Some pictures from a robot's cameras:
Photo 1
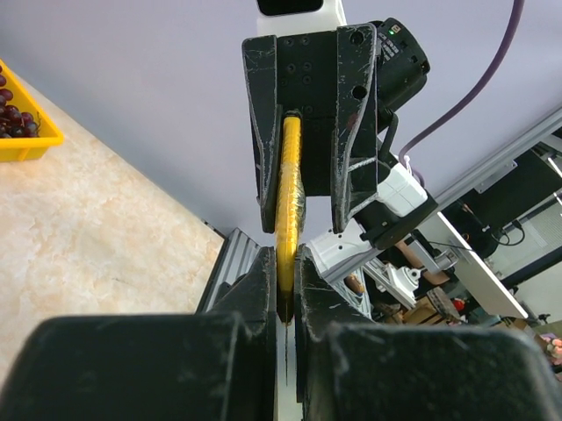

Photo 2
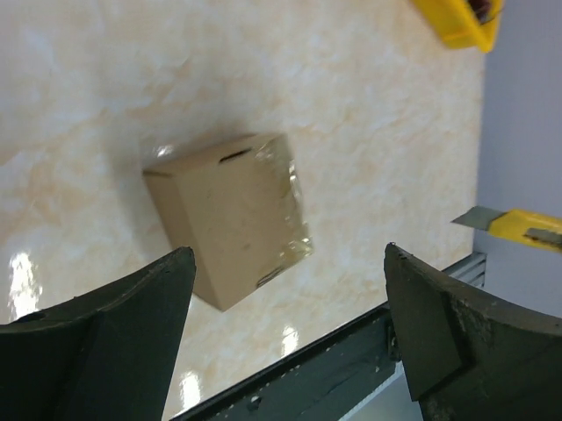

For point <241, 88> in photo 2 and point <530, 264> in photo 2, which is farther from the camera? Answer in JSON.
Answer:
{"answer": "point <530, 264> in photo 2"}
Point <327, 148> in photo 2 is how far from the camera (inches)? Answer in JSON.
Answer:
{"answer_in": 15.9}
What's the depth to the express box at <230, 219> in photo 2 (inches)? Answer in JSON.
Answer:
{"answer_in": 10.1}
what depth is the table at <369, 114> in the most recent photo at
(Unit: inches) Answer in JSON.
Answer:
{"answer_in": 17.6}
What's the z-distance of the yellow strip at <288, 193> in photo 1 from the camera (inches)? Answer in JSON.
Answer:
{"answer_in": 5.8}
